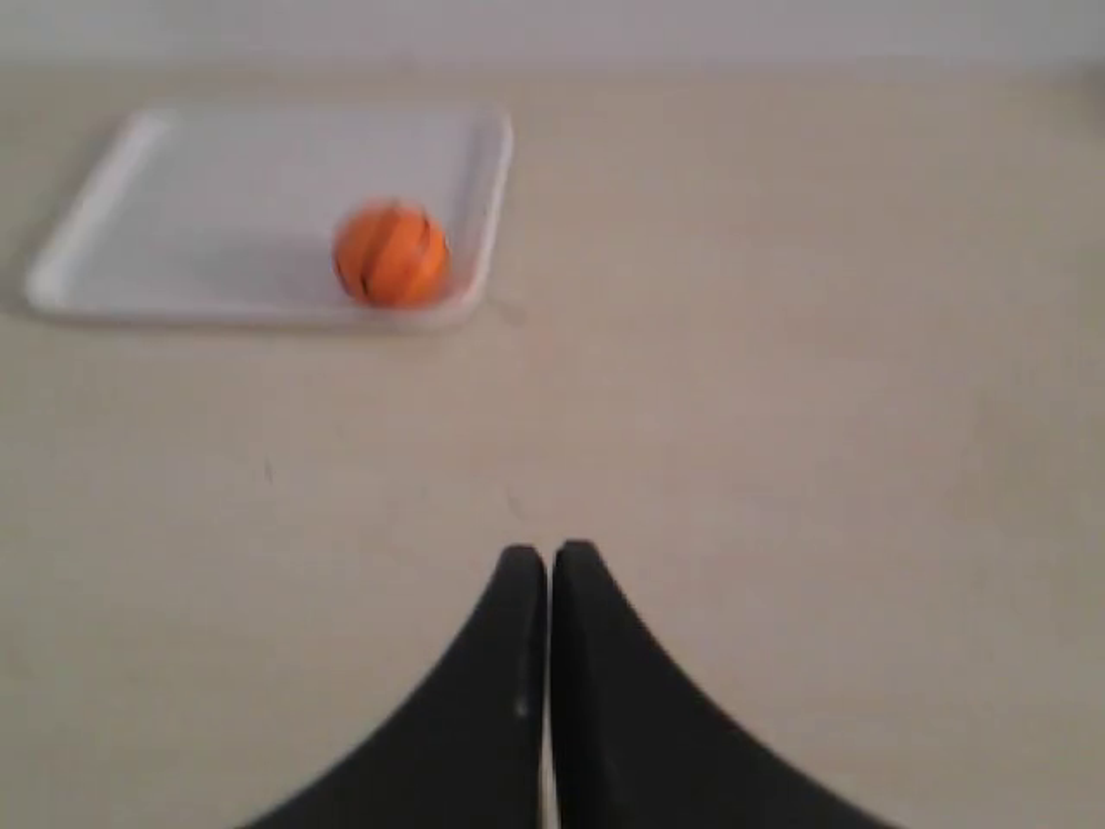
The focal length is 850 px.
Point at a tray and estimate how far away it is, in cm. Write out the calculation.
Position in the image: (192, 215)
Edge pixels: (67, 211), (497, 219)
Size in pixels = √((497 − 67)² + (219 − 211)²) = 430 px
True size ≈ 29.2 cm
Distance from the camera = focal length × true size / size in pixels = 850 × 29.2 / 430 = 57.7 cm
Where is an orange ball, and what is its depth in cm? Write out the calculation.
Position in the image: (392, 254)
Edge pixels: (334, 254), (451, 254)
Size in pixels = 451 − 334 = 117 px
True size ≈ 6.1 cm
Distance from the camera = focal length × true size / size in pixels = 850 × 6.1 / 117 = 44.3 cm
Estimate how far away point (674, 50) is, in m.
0.58
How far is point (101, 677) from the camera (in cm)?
35.8
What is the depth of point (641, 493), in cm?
39.8
